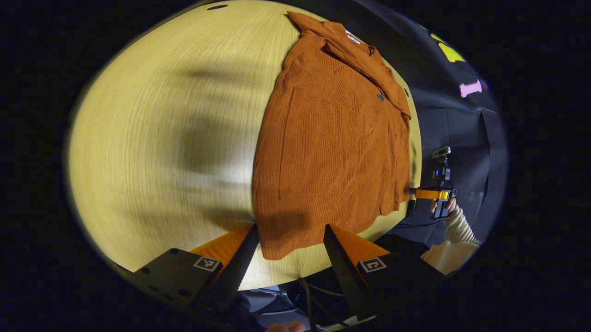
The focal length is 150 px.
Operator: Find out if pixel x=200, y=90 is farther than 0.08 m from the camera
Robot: Yes.
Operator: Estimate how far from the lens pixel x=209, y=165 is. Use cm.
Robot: Around 11.5 cm.
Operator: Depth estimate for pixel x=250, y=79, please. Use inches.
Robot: Around 5.0 in.
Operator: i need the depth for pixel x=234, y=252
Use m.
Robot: Around 0.077 m.
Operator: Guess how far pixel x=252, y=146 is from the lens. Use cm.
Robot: Around 13.4 cm.
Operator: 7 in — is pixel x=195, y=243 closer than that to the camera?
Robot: Yes.
